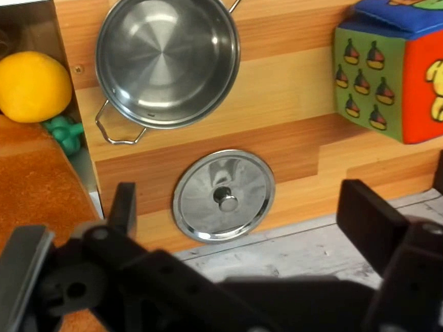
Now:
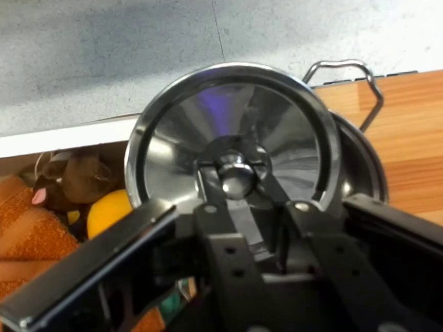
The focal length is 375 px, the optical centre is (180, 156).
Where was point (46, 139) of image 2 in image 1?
out of view
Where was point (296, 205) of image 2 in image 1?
moved
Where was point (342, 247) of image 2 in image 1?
on the gripper
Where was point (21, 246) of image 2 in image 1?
out of view
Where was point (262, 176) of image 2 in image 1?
moved
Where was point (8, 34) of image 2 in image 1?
out of view
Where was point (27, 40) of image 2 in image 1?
out of view
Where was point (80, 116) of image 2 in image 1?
out of view
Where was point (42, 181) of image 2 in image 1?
out of view
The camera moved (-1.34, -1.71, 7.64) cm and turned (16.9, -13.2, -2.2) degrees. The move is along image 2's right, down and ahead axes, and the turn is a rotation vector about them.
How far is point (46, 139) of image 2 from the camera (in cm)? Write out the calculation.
Same point in image 1: out of view, so can't triangulate
Depth ≈ 22.9 cm
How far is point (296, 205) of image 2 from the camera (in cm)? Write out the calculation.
Same point in image 1: it moved, so can't triangulate
Depth ≈ 13.3 cm
